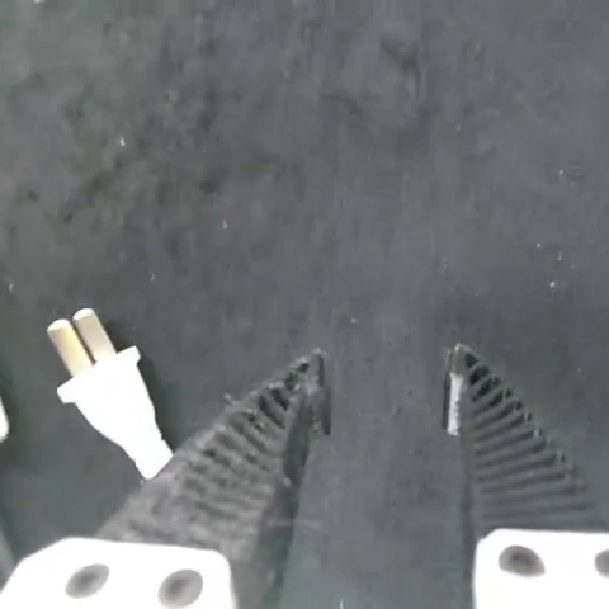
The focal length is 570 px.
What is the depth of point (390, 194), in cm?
16.7
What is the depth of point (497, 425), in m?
0.103
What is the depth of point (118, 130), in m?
0.167
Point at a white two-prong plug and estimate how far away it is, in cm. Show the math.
Pixel: (107, 387)
Opposite edges: (49, 327), (160, 432)
Apparent size = √((160 - 49)² + (432 - 327)²) = 153 px
True size ≈ 4.2 cm
Distance from the camera = focal length × true size / apparent size = 570 × 4.2 / 153 = 15.6 cm
